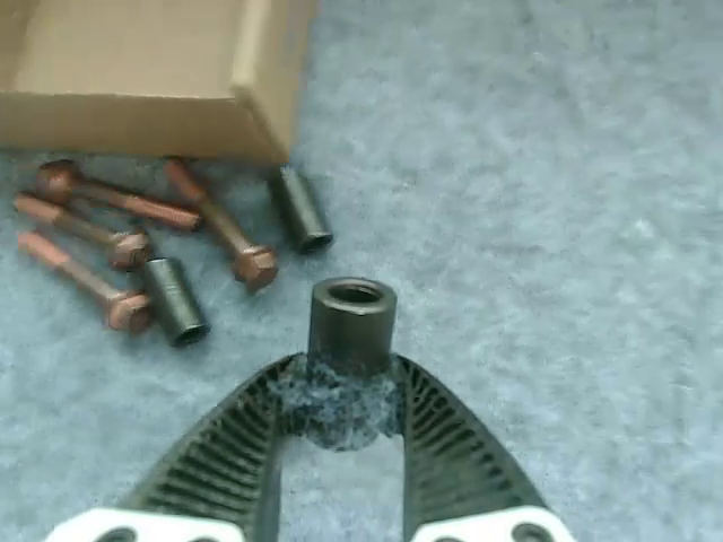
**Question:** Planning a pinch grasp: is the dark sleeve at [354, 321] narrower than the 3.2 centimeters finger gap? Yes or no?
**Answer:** yes

